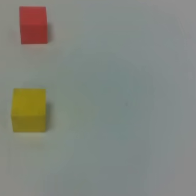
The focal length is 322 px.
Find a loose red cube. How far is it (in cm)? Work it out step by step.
Location: (33, 24)
Edge pixels: (33, 6), (33, 44)
Size in the image = 44 - 6 = 38 px
Physical size ≈ 5.6 cm
Depth = focal length · physical size / size in the image = 322 · 5.6 / 38 = 47.5 cm
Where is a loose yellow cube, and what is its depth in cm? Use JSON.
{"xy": [29, 109], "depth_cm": 38.3}
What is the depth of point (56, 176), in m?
0.374
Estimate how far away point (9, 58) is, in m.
0.483
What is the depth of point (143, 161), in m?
0.394
